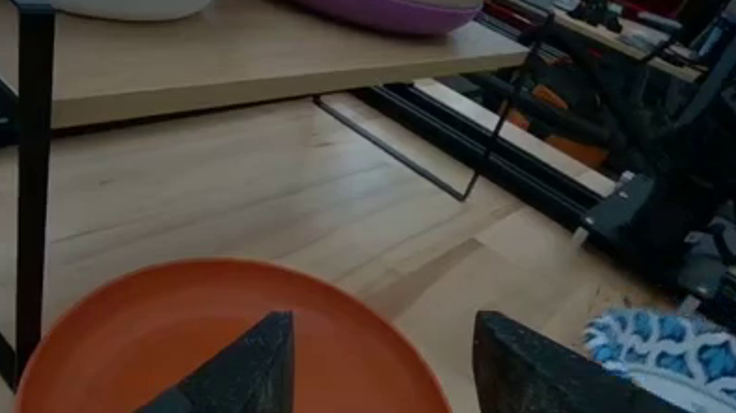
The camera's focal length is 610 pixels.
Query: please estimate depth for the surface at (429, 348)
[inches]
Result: 15 inches or so.
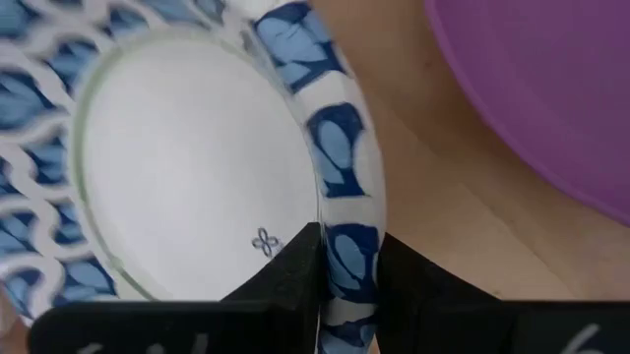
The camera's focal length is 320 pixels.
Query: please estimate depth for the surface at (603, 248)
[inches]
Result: 4 inches or so.
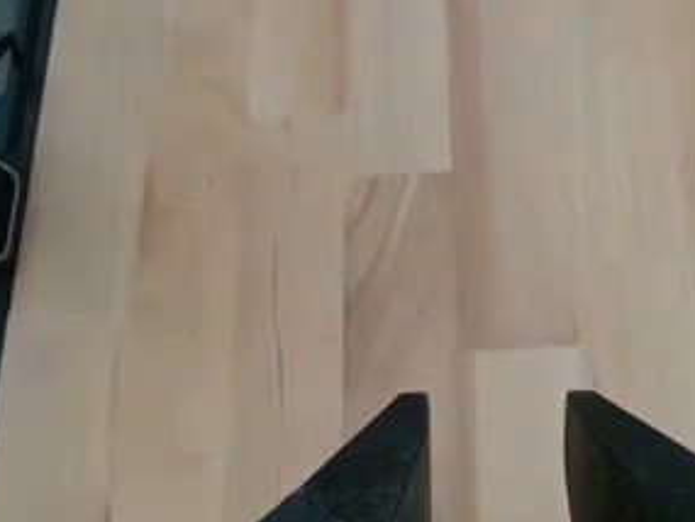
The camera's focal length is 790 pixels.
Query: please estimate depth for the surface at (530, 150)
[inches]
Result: 13 inches or so.
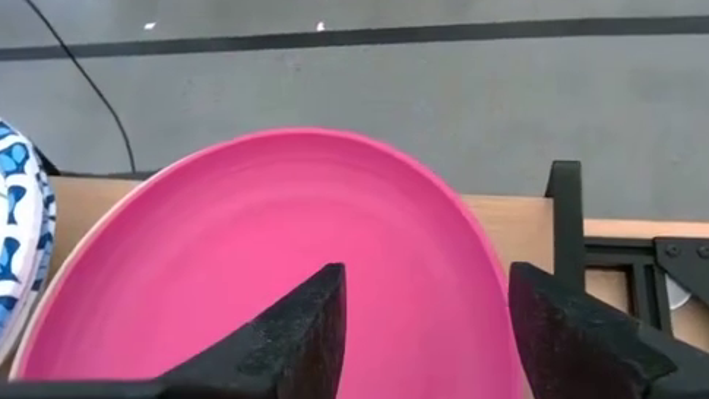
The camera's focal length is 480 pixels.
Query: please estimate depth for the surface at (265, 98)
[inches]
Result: 61 inches or so.
